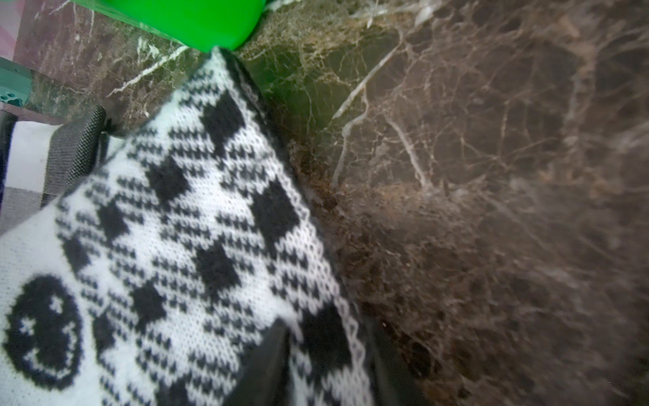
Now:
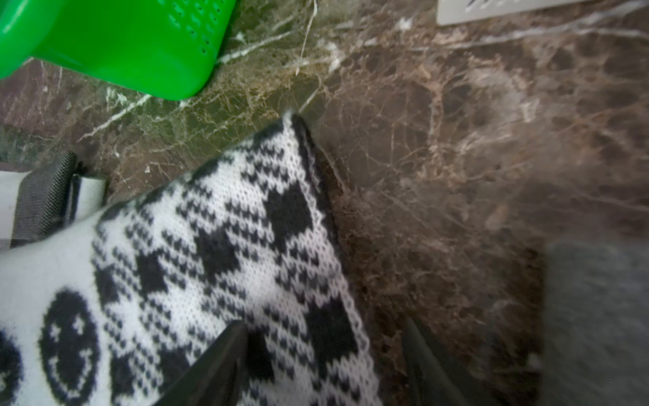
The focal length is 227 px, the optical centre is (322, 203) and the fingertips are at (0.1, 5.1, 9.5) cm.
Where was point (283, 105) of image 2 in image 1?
[347, 66]
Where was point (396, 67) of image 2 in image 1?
[521, 20]
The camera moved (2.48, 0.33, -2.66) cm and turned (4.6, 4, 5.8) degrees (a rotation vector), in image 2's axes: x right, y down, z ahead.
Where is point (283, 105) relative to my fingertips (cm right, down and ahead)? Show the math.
In image 1: (347, 66)
Lens distortion: small
Without the rotation = (347, 66) rotated by (-4.6, -4, -5.8) degrees = (318, 89)
Parallax in x = 318 - 283 = 35 px
Pixels from centre = 318 - 322 = -4 px
Depth = (focal length * move right - pixels from centre * move ahead) / parallax = (227 * 2.48 - (-4) * (-2.66)) / 35 = (562.96 - 10.64) / 35 = 552.32 / 35 = 15.8 cm
Right of the camera ~ -2.7 cm
Down from the camera ~ -6.4 cm
From the fingertips = (right, down, depth) - fingertips = (-2.7, -6.4, 15.8) - (0.1, 5.1, 9.5) = (-2.8, -11.5, 6.3) cm
If I closed now, would that point be between the fingertips? no
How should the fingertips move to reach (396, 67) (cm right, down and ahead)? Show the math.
In image 1: (521, 20)
Lens distortion: small
Without the rotation = (521, 20) rotated by (-4.6, -4, -5.8) degrees = (468, 41)
Parallax in x = 468 - 396 = 72 px
Pixels from centre = 468 - 322 = 146 px
Depth = (focal length * move right - pixels from centre * move ahead) / parallax = (227 * 2.48 - 146 * (-2.66)) / 72 = (562.96 - (-388.36)) / 72 = 951.32 / 72 = 13.2 cm
Right of the camera ~ 4.3 cm
Down from the camera ~ -7.4 cm
From the fingertips = (right, down, depth) - fingertips = (4.3, -7.4, 13.2) - (0.1, 5.1, 9.5) = (4.2, -12.5, 3.7) cm
If I closed now, would that point be between the fingertips? no
